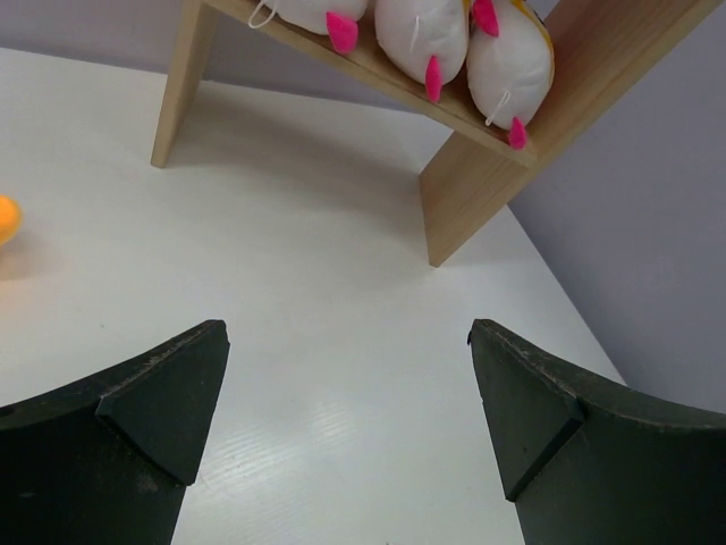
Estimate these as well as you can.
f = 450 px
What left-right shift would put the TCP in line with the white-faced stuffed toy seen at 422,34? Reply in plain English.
I'd say 5.5 centimeters right.

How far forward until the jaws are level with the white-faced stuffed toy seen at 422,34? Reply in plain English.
About 31.6 centimeters along the axis.

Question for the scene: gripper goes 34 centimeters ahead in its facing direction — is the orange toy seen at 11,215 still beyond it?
Nope

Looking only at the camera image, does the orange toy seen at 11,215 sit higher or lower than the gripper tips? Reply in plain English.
The orange toy seen at 11,215 is higher in the camera image.

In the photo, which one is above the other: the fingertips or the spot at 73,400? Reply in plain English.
In the photo, the fingertips are above the spot at 73,400.

